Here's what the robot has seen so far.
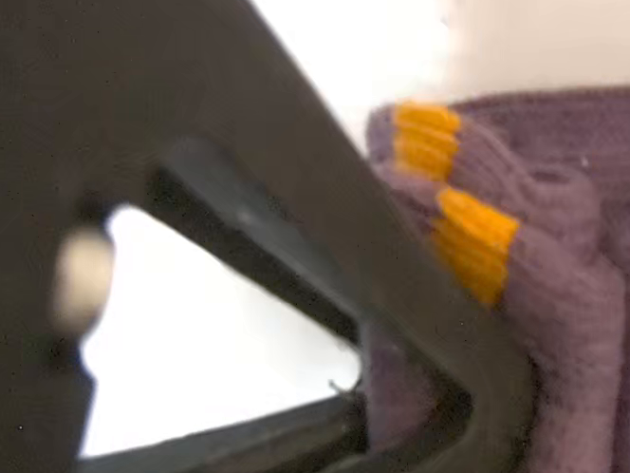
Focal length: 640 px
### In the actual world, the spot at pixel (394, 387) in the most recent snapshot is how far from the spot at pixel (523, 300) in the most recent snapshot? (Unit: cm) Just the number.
1.9

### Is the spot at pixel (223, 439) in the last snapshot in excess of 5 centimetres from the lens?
yes

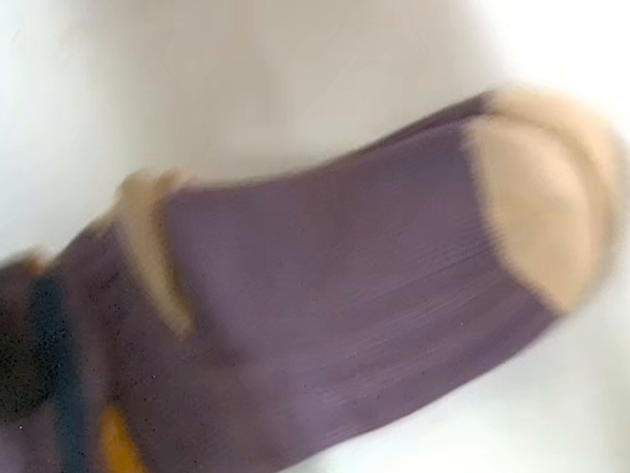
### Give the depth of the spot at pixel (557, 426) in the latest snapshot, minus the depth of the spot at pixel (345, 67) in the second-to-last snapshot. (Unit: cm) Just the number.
9.5

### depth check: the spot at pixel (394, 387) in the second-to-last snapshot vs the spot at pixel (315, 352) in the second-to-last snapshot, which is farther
spot at pixel (315, 352) in the second-to-last snapshot

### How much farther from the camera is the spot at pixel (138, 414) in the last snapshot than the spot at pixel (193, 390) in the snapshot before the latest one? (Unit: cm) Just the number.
8.9

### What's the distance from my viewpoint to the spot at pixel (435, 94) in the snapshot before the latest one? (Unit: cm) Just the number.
10.7

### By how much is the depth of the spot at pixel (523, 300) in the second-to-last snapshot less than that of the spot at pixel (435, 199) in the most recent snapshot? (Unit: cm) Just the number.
15.5

